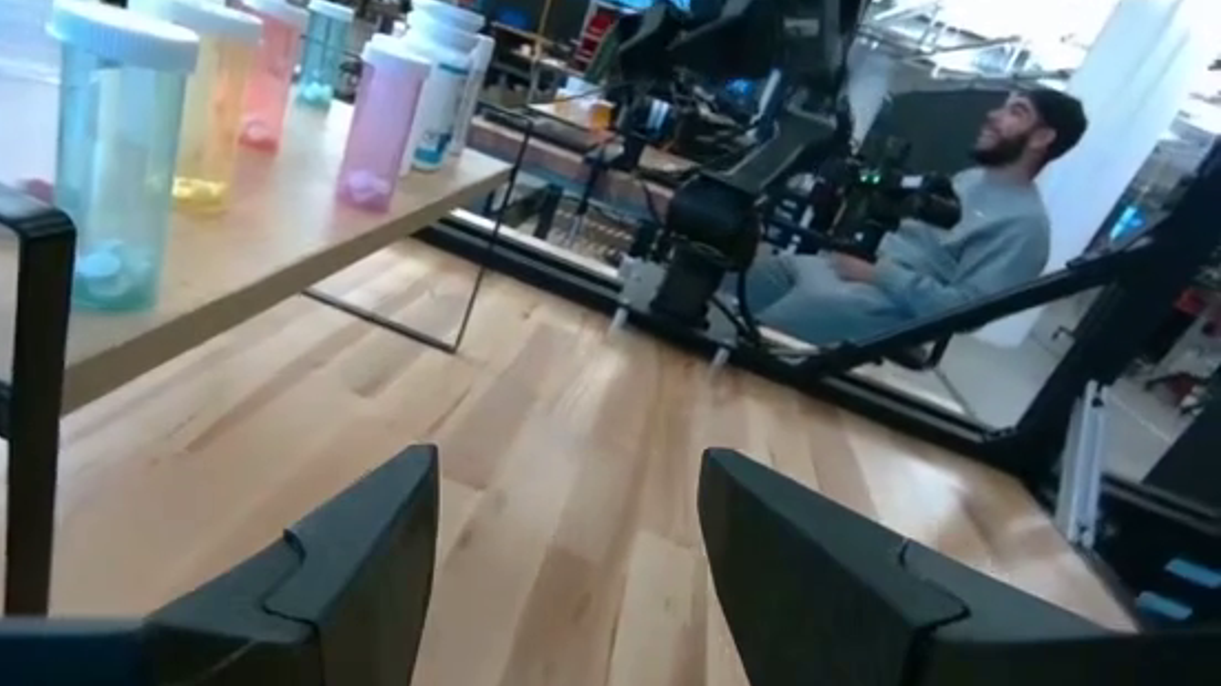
- Would the white cap @ (118,34) need a longer hook than the pink-red bottle @ (392,67) to pull it in to the camera?
- No
- Which way should a wrist camera swing, right or left, to re-center its view from the white cap @ (118,34) to the pink-red bottle @ (392,67)?
- Right
- Suppose the picture is mirrored top-to-bottom. Is the pink-red bottle @ (392,67) then to the left or right of the white cap @ (118,34)?
- Right
